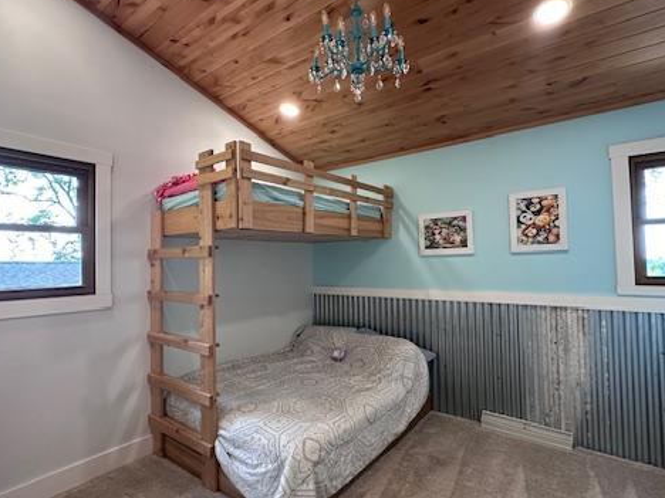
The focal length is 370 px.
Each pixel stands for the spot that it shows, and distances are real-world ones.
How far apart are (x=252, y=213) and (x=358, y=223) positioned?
1280 millimetres

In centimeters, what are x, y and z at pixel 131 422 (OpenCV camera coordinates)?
(-146, 125, 253)

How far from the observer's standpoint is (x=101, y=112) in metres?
2.46

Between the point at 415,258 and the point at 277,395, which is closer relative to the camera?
the point at 277,395

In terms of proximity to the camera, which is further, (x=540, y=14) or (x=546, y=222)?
(x=546, y=222)

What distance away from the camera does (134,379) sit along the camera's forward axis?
256 cm

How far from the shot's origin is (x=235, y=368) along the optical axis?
3117 millimetres

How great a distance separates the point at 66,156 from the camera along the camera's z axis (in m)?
2.24

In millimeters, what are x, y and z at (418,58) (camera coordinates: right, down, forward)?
(570, -1299, 2566)

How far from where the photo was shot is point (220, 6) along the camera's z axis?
232 cm

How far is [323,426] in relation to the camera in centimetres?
206

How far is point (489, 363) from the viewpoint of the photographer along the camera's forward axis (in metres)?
3.24

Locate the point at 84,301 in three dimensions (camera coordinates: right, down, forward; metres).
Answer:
(-1.65, 0.35, 2.29)

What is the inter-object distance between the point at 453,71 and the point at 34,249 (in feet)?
9.95

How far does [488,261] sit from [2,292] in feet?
11.5

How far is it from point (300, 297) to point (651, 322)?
2.94 m

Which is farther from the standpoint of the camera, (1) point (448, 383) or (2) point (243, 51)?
(1) point (448, 383)

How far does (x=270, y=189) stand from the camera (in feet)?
7.68

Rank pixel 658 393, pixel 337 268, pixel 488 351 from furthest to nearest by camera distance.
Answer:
pixel 337 268 > pixel 488 351 > pixel 658 393

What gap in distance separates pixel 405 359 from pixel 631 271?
1698mm

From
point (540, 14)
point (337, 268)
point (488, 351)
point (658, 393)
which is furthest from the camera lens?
point (337, 268)

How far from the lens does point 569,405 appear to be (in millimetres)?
2915

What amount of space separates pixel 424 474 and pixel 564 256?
192cm
